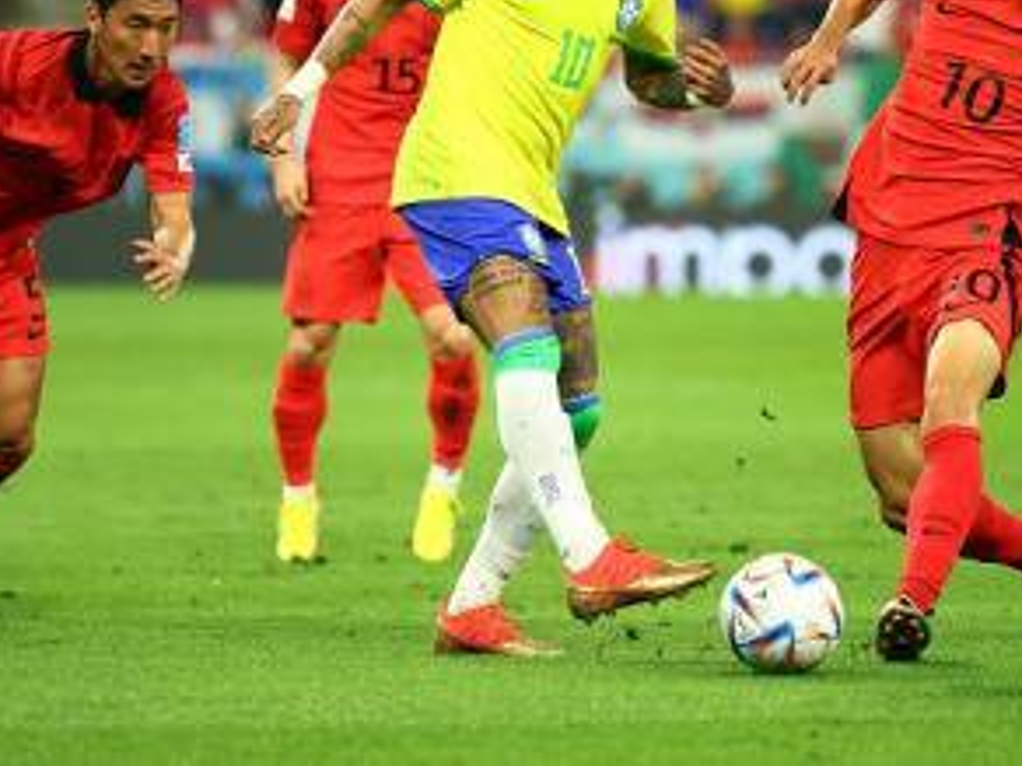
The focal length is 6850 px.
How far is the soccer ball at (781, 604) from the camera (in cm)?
1704.7
